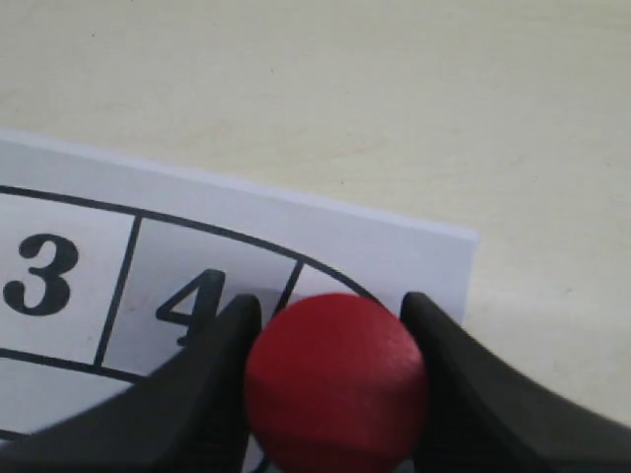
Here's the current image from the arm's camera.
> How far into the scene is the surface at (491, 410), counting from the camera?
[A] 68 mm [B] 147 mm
[A] 68 mm
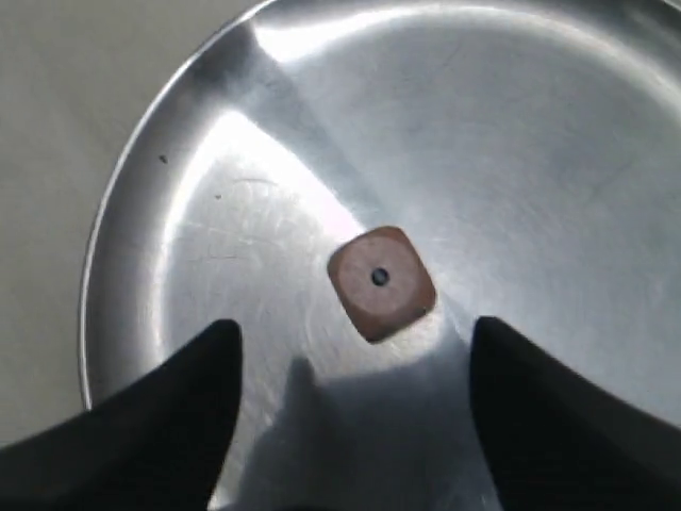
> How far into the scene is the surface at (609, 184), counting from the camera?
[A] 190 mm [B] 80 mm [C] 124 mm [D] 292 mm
[A] 190 mm
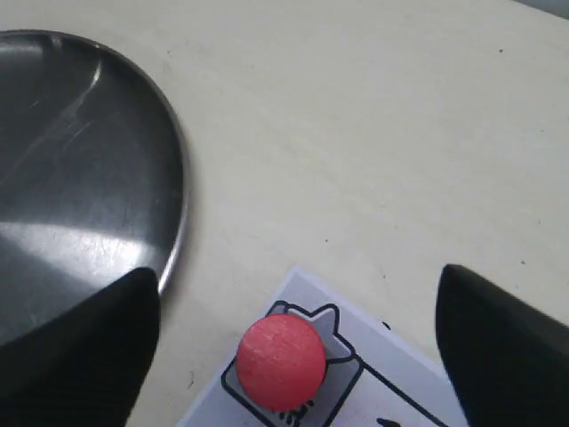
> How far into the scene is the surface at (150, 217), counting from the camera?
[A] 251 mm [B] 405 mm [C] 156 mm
[A] 251 mm
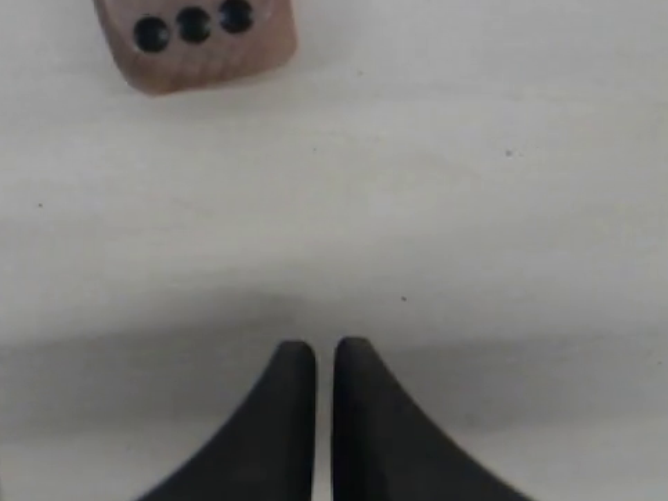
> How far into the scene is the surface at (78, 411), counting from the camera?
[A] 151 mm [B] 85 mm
[A] 151 mm
